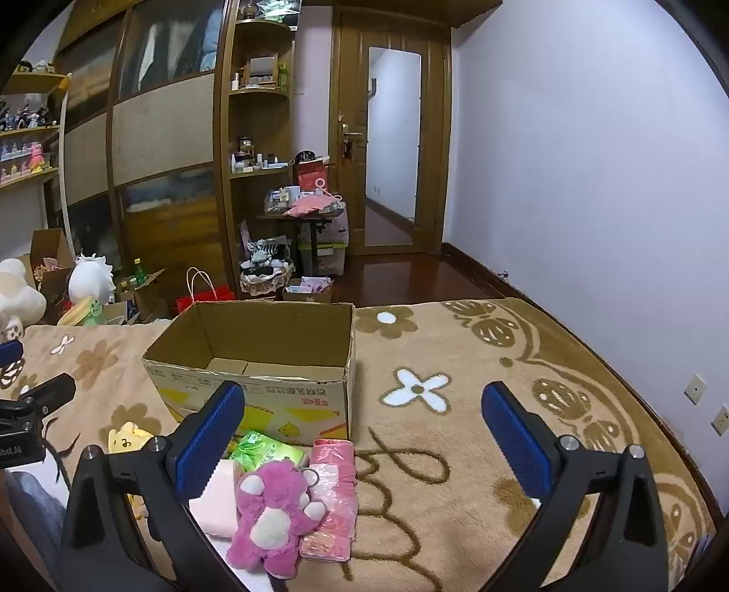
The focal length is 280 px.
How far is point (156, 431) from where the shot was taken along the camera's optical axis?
27.9 cm

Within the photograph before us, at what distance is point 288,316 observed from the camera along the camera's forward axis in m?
0.372

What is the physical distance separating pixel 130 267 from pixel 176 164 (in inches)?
27.03

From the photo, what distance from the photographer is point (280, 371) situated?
1.319 feet

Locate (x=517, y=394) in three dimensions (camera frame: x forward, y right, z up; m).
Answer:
(0.341, 0.217, -0.130)

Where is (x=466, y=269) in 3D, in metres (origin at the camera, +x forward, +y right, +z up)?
(2.003, 0.769, 0.249)

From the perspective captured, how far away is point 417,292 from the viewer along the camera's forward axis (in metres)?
1.708

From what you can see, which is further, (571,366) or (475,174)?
(475,174)

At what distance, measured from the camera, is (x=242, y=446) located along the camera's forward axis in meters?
0.256

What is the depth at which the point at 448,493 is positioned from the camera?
0.232m

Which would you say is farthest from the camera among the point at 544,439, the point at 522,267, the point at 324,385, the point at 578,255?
the point at 522,267

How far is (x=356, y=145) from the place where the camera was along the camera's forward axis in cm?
174.8

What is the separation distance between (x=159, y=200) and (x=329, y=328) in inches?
58.02

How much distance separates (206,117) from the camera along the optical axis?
3.189 ft

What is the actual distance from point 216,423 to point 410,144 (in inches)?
86.55

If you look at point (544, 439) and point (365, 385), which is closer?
point (544, 439)

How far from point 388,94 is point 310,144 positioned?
0.711 meters

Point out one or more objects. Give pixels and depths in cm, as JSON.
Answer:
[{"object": "cardboard box", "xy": [255, 364], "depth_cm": 41.2}]
